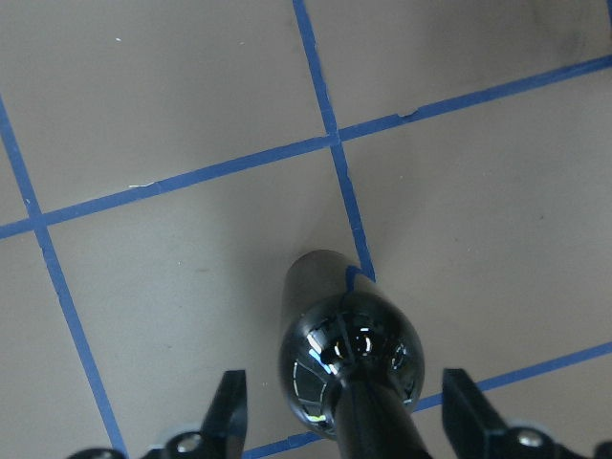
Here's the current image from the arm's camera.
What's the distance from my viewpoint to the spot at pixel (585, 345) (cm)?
Approximately 38.7 cm.
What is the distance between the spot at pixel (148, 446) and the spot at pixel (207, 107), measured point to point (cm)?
Approximately 28.7 cm.
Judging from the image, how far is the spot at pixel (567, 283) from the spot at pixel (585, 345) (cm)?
Approximately 6.0 cm.
